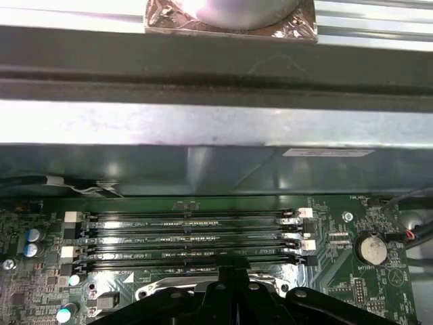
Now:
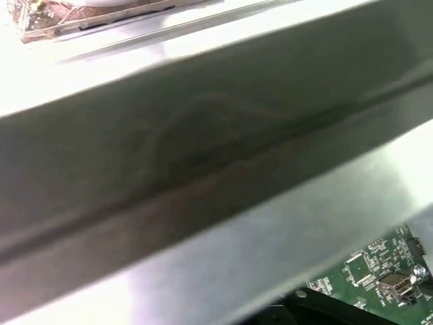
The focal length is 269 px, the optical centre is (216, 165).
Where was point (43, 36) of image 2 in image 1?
[161, 33]
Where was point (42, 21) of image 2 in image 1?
[166, 23]
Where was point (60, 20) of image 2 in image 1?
[179, 26]
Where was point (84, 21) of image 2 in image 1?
[195, 32]
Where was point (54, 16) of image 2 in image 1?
[176, 22]
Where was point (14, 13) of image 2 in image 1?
[149, 12]
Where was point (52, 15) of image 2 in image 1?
[174, 21]
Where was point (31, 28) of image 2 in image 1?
[156, 25]
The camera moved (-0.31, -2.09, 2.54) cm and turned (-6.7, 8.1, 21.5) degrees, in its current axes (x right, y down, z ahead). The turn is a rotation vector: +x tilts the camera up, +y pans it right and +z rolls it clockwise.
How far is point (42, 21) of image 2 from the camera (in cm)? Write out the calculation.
Match in image 1: (166, 23)
Lens distortion: small
Without the rotation = (166, 23) rotated by (6.7, -8.1, -21.5) degrees = (59, 12)
Parallax in x = 59 - 42 = 17 px
Pixels from centre = 59 - 216 = -157 px
Depth = (focal length * move right - pixels from centre * move ahead) / parallax = (269 * (-0.31) - (-157) * 2.54) / 17 = (-83.39 - (-398.78)) / 17 = 315.39 / 17 = 18.6 cm
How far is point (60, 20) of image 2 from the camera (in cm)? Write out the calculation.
Match in image 1: (179, 26)
Lens distortion: small
Without the rotation = (179, 26) rotated by (6.7, -8.1, -21.5) degrees = (75, 11)
Parallax in x = 75 - 60 = 15 px
Pixels from centre = 75 - 216 = -141 px
Depth = (focal length * move right - pixels from centre * move ahead) / parallax = (269 * (-0.31) - (-141) * 2.54) / 15 = (-83.39 - (-358.14)) / 15 = 274.75 / 15 = 18.3 cm
